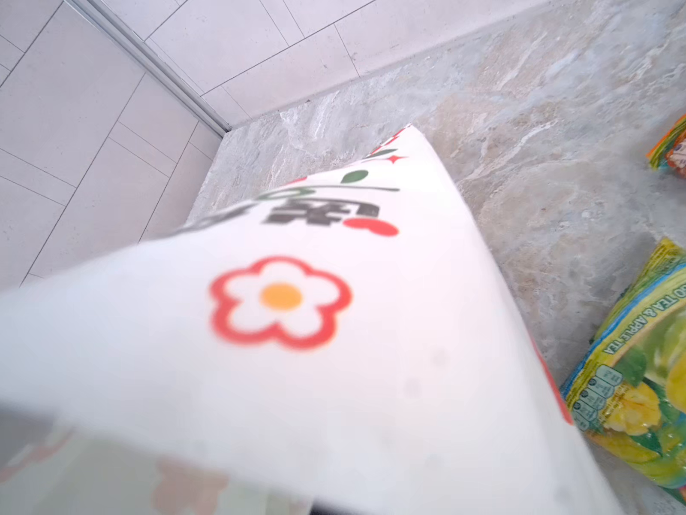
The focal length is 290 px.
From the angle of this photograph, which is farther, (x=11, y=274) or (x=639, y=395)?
(x=11, y=274)

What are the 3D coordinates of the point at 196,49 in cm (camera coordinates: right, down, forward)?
(-27.7, -36.7, 58.6)

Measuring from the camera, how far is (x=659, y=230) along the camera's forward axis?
0.671ft

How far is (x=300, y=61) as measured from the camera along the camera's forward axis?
54.2cm

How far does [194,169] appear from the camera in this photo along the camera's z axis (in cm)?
71.8

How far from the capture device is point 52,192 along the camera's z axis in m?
0.534

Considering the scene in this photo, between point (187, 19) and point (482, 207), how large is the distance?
0.588 m

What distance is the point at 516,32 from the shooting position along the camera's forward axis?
354mm

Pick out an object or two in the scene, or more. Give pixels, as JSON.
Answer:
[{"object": "bag", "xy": [313, 356]}]

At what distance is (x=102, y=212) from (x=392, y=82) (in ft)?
1.906

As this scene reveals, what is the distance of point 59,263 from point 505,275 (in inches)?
28.06

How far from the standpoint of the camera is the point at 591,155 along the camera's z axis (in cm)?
25.1

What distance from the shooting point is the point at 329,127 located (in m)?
0.490

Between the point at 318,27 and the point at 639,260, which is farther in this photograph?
the point at 318,27

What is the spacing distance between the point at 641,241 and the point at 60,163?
80.6cm

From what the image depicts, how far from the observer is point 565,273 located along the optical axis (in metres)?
0.225

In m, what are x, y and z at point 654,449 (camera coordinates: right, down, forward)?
(0.172, 0.098, 0.145)

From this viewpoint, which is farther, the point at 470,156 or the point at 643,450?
the point at 470,156
